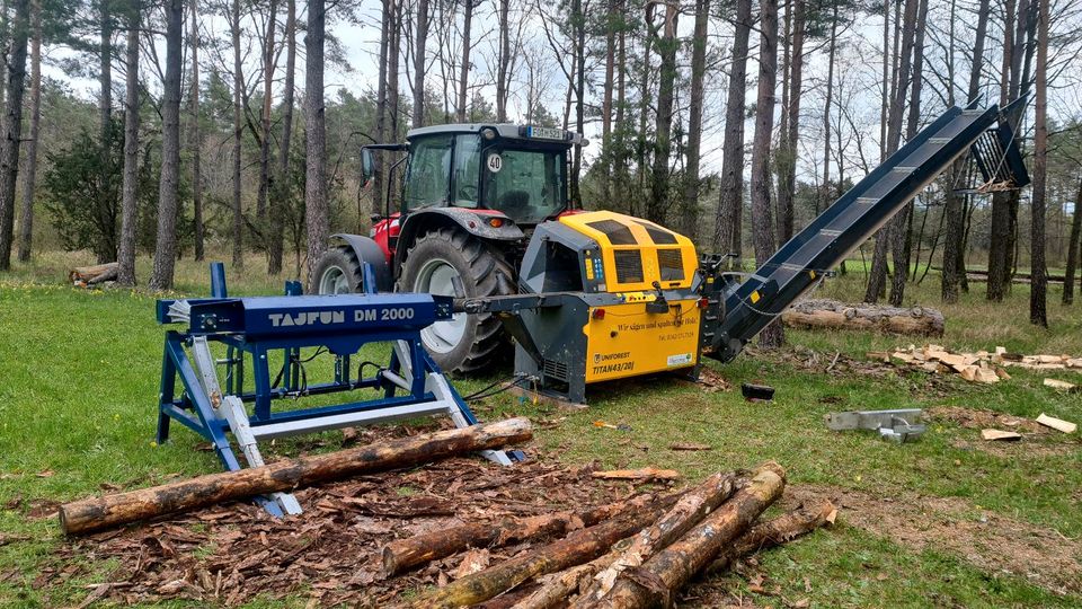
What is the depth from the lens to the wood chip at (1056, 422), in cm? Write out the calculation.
Edge pixels: (1036, 417), (1076, 430)
Physical span parallel to the image plane ≈ 32.1 cm
Apparent span = √((1076 − 1036)² + (430 − 417)²) = 42 px
Focal length ≈ 740 px
Depth = focal length × physical span / apparent span = 740 × 32.1 / 42 = 565.6 cm
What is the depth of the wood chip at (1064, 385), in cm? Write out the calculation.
Edge pixels: (1043, 381), (1081, 390)
Physical span parallel to the image plane ≈ 38.4 cm
Apparent span = √((1081 − 1043)² + (390 − 381)²) = 39 px
Depth = focal length × physical span / apparent span = 740 × 38.4 / 39 = 728.6 cm
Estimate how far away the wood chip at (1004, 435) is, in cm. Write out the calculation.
Edge pixels: (981, 435), (1021, 435)
Physical span parallel to the image plane ≈ 29.1 cm
Apparent span = 1021 − 981 = 40 px
Depth = focal length × physical span / apparent span = 740 × 29.1 / 40 = 538.4 cm
